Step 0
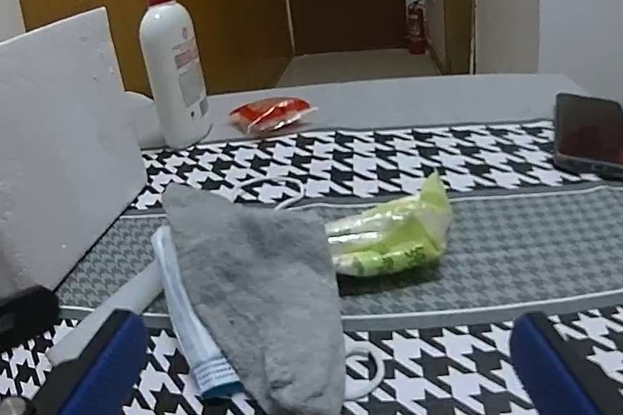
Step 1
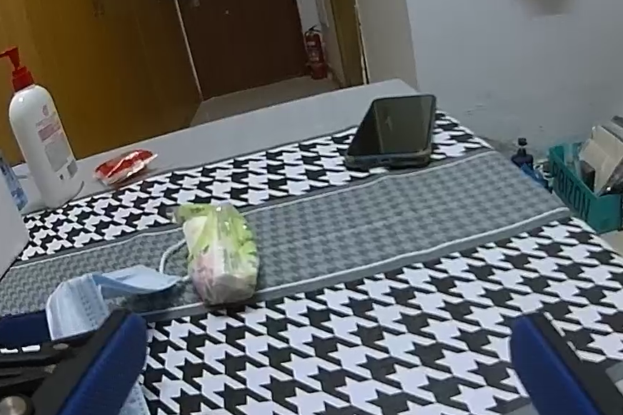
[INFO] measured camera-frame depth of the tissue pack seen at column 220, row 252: 10.2 inches
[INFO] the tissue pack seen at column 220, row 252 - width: 1.8 inches
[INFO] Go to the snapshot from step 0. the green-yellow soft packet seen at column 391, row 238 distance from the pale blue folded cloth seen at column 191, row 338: 4.4 inches
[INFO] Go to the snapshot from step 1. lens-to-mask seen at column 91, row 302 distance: 7.8 inches
